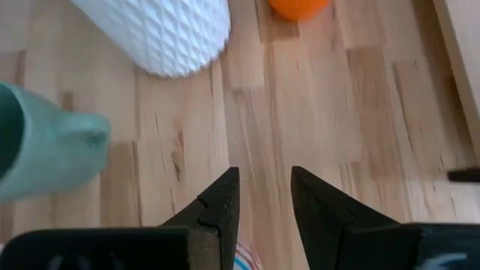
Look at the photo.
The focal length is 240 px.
How far do I shift left or right to line up with the orange mug at (294, 13)? right by 1.6 inches
From the wrist camera view, how far is the green mug at (54, 139) from the fingertips? ~6.3 inches
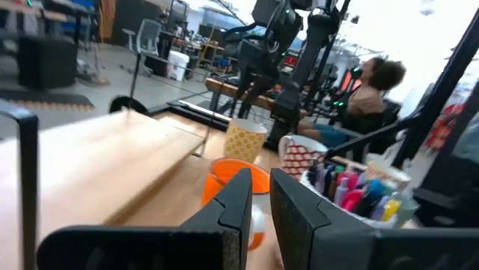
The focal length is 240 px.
From the wrist camera view, how far is the mug at (247, 133) from the fingertips? ~15.6 inches
